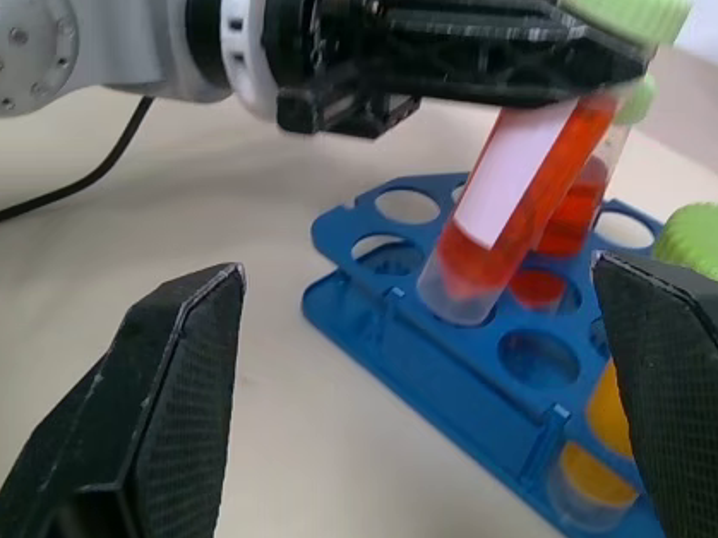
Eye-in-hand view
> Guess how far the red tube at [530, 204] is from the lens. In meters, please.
Around 0.206 m
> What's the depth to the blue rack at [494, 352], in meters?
Around 0.231 m
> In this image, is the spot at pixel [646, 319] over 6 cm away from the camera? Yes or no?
Yes
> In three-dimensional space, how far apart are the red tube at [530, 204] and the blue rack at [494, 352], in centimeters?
Around 5.4 cm
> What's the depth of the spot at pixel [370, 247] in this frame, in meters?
Around 0.275 m
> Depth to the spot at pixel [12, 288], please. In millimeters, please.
Around 277 mm
